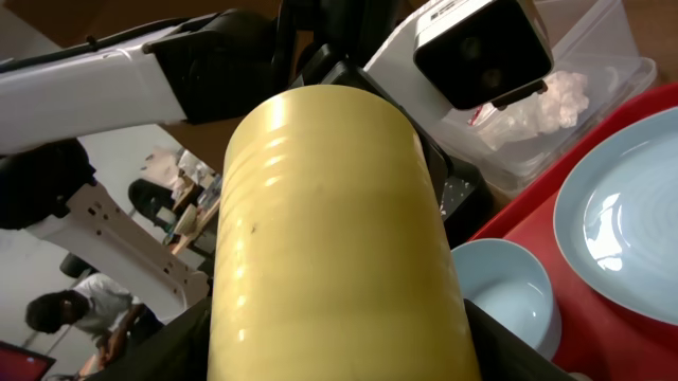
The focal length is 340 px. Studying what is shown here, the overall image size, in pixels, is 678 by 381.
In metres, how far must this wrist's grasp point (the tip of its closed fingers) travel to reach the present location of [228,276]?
0.034

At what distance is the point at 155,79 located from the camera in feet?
0.697

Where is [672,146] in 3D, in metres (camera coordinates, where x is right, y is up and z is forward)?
(0.274, 0.035, 0.278)

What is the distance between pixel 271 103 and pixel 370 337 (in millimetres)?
64

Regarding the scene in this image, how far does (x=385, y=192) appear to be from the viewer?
0.078m

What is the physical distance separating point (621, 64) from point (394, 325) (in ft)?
1.354

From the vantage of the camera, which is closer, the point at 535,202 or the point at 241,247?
the point at 241,247

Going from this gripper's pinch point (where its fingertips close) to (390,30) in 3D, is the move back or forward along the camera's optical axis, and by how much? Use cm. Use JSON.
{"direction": "forward", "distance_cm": 10.1}

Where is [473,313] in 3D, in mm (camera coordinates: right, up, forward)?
(33, -30, 82)

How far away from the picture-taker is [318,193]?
7.5 centimetres

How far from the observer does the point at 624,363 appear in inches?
8.93

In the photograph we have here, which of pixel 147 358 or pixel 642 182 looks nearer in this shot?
pixel 147 358

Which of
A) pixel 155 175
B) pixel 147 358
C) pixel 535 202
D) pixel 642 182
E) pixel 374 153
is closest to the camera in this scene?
pixel 147 358

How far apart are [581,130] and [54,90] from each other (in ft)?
1.499

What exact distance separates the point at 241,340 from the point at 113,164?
2516 millimetres

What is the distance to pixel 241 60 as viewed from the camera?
0.200m

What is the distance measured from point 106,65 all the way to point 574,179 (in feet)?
1.239

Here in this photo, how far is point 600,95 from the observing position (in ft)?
1.148

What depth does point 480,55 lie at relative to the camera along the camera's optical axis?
0.137 meters

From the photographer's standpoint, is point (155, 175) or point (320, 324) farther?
point (155, 175)

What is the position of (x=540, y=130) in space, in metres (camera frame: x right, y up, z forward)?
(0.223, 0.064, 0.371)

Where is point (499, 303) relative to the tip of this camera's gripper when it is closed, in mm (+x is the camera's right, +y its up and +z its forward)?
(148, -68, 214)

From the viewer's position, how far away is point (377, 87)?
14.5 cm

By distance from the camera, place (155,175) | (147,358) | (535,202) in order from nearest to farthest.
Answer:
(147,358) → (535,202) → (155,175)

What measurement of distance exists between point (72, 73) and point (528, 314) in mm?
382

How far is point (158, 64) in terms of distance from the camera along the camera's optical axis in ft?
0.674

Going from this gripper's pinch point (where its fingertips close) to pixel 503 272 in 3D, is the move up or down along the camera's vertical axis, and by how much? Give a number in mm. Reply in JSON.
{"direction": "down", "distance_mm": 40}
